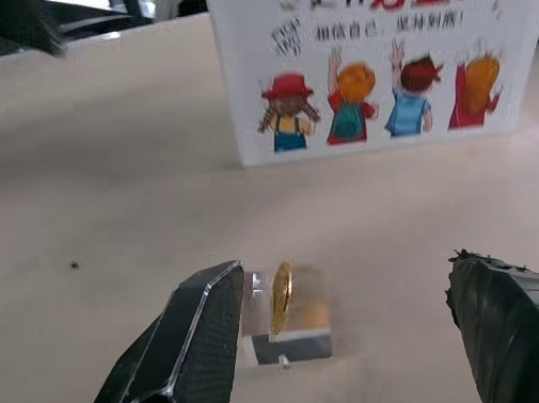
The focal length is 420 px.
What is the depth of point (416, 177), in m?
0.21
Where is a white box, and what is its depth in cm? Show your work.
Location: (382, 59)
Edges: (223, 74), (527, 74)
Span in pixels = 527 - 223 = 304 px
Physical span ≈ 15.9 cm
Depth = focal length * physical span / span in pixels = 420 * 15.9 / 304 = 22.0 cm
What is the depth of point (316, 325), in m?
0.14
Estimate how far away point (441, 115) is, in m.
0.23
